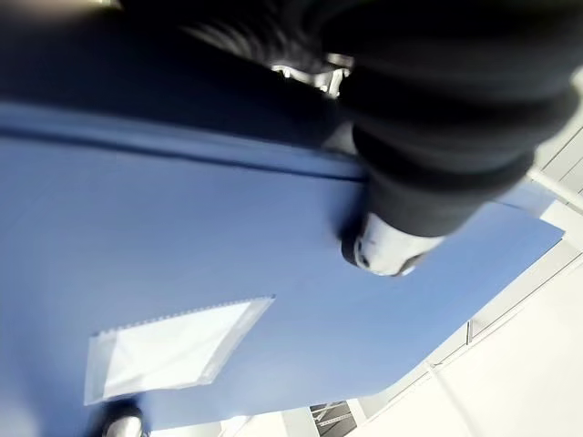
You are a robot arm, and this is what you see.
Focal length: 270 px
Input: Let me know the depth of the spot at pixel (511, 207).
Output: 11.1 cm
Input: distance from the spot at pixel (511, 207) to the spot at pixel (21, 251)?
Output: 15.7 cm
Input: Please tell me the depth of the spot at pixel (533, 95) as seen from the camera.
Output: 4.1 cm
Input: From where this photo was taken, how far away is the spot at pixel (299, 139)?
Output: 6.5 cm
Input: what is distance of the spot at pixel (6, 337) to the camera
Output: 7.4 cm
